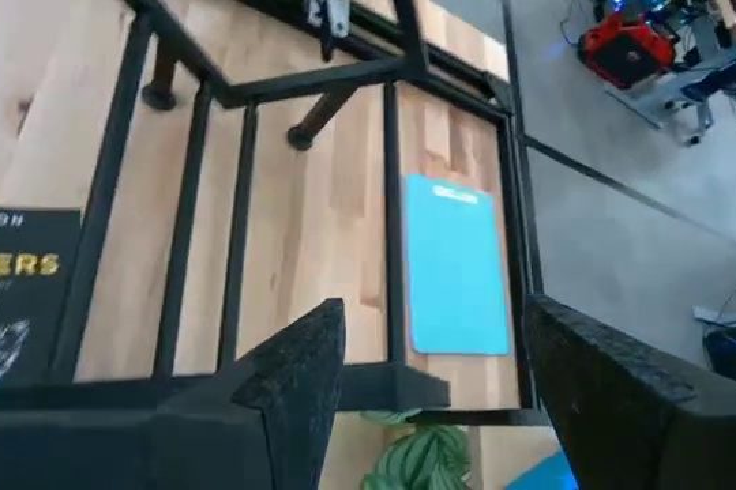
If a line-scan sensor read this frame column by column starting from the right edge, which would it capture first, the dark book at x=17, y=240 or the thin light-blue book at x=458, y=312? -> the thin light-blue book
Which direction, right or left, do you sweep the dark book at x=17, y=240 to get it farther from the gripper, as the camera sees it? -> left
